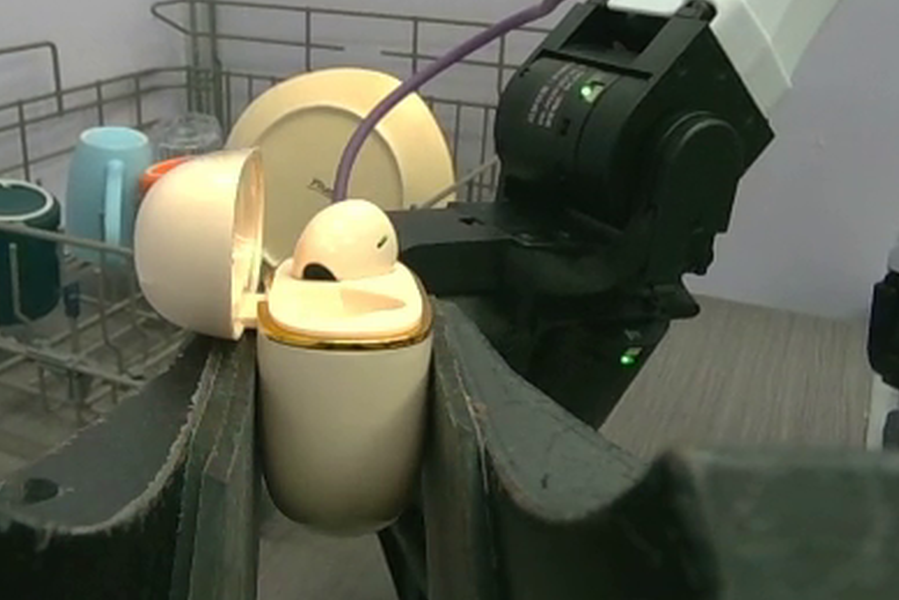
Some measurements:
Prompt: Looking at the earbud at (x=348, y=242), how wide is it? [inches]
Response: Around 0.6 inches across.

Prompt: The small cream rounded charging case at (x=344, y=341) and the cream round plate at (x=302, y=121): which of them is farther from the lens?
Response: That's the cream round plate.

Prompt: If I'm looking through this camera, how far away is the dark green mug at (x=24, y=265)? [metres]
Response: About 0.664 metres.

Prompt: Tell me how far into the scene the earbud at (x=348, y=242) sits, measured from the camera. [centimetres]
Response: Estimated at 13.2 centimetres.

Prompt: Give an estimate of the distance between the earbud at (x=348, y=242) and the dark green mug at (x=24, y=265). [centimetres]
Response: ~58.7 centimetres

